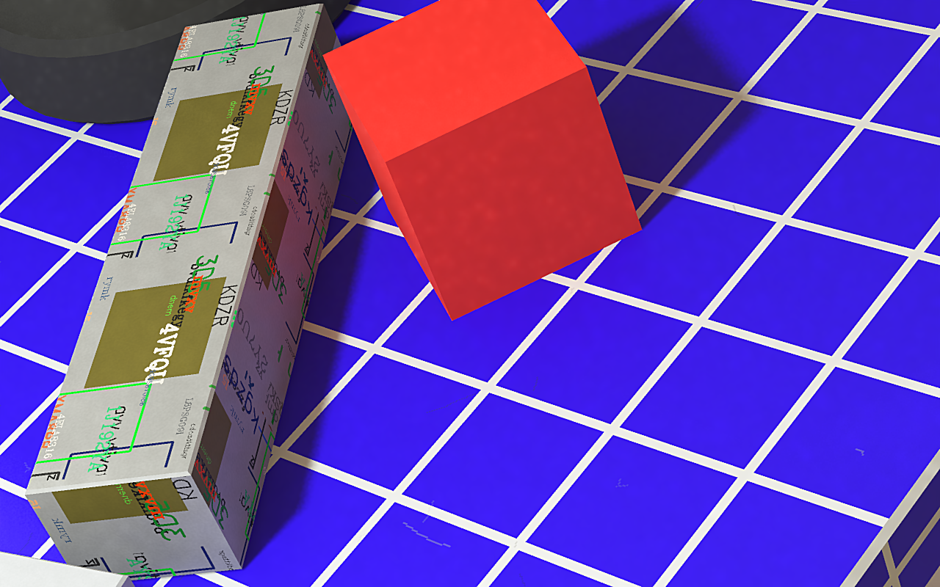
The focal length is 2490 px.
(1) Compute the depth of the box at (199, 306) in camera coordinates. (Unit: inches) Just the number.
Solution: 26.0
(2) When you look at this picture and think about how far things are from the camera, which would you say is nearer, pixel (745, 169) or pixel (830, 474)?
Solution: pixel (830, 474)
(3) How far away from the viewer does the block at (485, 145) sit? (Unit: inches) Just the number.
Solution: 25.7
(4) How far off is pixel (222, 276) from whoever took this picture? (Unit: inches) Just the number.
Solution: 26.2
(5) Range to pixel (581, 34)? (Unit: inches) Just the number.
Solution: 30.0
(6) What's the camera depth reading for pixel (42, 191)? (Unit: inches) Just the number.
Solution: 31.0
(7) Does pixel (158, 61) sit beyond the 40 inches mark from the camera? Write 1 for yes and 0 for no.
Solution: 0
